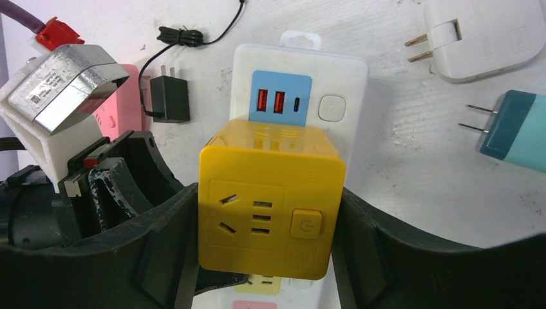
- How far does the yellow cube seen at (266,203) lie from the point of view of this shot?
- 4.3 in.
- What is the depth value of the strip seen at (299,70)?
- 6.1 in.
- Give me the depth of the teal plug seen at (515,129).
- 6.3 in.
- Order pixel (196,20) and the white two-prong plug seen at (483,38) by distance to the camera: which is closest?
- The white two-prong plug seen at (483,38).
- How far back from the lens is pixel (47,129)?
- 5.2 in.
- How far is pixel (145,137) from where the picture was taken?
- 7.8 in.
